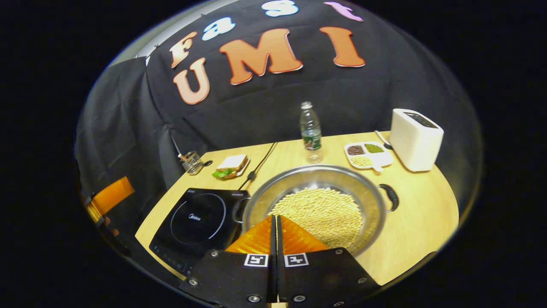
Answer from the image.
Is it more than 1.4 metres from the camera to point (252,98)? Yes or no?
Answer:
no
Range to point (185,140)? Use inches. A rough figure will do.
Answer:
37 inches
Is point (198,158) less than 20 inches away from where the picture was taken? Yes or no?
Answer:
no
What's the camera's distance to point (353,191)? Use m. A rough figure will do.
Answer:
0.27 metres
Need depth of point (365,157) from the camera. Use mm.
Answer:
381 millimetres
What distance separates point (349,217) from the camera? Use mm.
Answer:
229 millimetres
